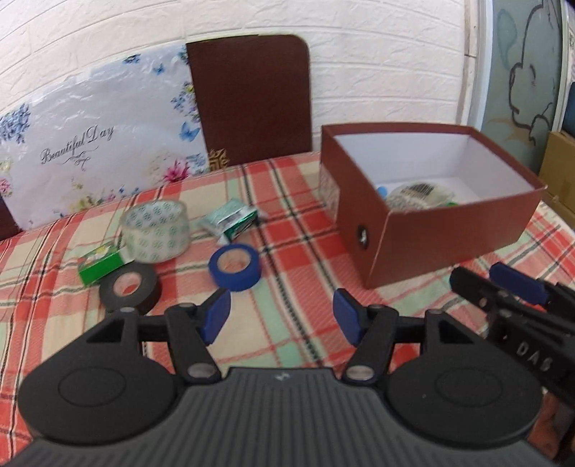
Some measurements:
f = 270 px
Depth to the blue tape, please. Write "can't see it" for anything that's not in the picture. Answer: The depth of the blue tape is 273 millimeters.
